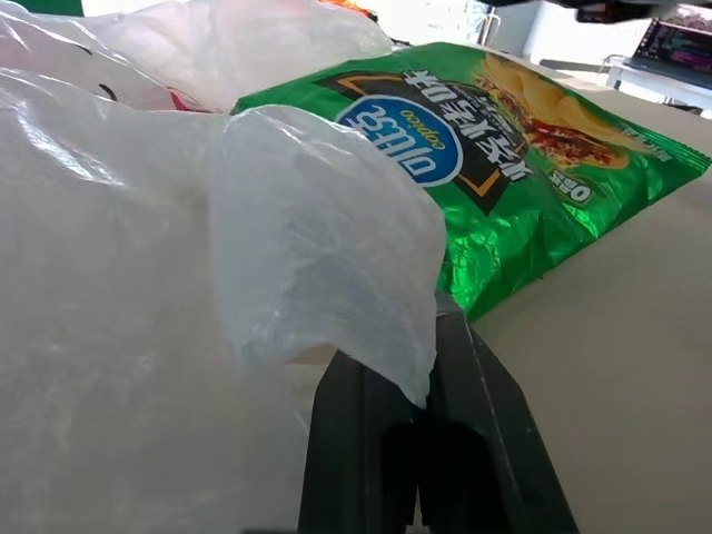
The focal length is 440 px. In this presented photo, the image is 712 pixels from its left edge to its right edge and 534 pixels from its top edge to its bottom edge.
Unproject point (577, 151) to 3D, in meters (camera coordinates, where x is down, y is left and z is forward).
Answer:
(-0.048, -0.090, 0.176)

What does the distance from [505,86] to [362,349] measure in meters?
0.173

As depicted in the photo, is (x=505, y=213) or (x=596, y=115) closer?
(x=505, y=213)

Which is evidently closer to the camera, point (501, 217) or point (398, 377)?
point (398, 377)

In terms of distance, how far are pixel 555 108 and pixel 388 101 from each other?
0.286 feet

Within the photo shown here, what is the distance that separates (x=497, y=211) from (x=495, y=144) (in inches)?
1.38

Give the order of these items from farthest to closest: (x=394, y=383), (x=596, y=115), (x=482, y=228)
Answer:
(x=596, y=115) → (x=482, y=228) → (x=394, y=383)

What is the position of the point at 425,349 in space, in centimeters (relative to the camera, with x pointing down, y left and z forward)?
(1.2, -1.0, 6.4)

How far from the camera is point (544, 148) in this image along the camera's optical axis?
0.173 meters

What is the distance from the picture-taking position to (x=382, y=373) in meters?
0.063

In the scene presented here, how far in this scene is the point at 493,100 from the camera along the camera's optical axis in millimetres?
181

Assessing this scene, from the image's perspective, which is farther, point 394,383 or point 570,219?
point 570,219

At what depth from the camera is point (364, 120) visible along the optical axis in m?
0.151

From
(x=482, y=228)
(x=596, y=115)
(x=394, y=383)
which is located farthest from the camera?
(x=596, y=115)

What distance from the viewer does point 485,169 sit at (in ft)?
0.489

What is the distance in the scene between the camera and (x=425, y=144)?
0.488ft

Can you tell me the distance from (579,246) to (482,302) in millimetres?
55

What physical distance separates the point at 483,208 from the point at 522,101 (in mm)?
83

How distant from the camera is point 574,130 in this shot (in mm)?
187

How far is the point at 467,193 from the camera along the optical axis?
0.140m

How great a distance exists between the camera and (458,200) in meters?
0.138

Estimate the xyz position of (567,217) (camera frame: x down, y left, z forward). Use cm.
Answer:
(-1.9, -7.5, 15.3)

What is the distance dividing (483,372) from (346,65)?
148mm
